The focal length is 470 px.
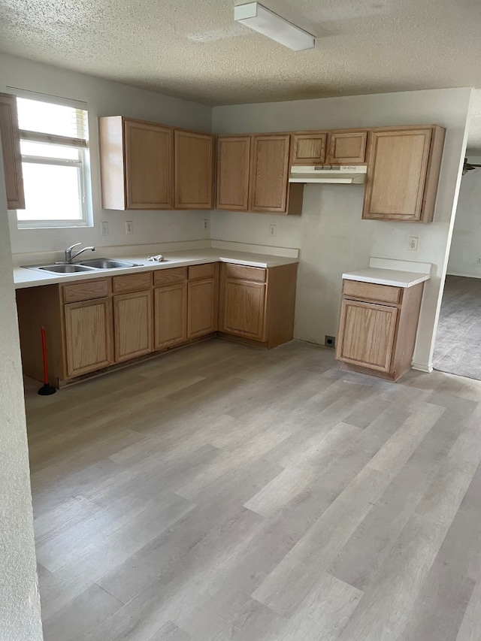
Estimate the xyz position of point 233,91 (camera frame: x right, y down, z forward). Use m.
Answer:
(-0.07, -2.10, 4.34)

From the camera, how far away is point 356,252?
14.9 ft

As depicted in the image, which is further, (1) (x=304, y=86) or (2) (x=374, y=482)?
(1) (x=304, y=86)

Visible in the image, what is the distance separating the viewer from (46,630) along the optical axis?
1644 mm

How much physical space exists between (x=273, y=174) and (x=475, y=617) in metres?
3.82

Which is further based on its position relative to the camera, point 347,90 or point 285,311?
point 285,311

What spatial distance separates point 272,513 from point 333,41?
2.68 metres

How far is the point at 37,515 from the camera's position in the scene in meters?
2.23

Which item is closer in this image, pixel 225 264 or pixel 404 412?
pixel 404 412

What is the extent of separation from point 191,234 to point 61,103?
1880 mm

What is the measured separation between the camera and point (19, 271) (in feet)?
11.2

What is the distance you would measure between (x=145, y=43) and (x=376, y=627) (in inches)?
131

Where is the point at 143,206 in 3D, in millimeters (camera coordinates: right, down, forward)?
(-870, -1022, 4227)

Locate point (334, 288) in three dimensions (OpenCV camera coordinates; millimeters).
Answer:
(940, -317, 4750)

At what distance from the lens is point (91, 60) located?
3.43 meters

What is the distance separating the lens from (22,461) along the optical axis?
3.23ft

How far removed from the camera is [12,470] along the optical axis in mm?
963

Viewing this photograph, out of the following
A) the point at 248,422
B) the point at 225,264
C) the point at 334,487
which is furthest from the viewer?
the point at 225,264

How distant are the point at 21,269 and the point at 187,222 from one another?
2077mm

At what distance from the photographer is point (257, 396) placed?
3662 millimetres

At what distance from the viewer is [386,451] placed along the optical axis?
115 inches

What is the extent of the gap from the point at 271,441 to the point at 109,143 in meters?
2.82

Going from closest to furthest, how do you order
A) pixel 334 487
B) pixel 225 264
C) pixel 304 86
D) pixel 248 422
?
pixel 334 487
pixel 248 422
pixel 304 86
pixel 225 264
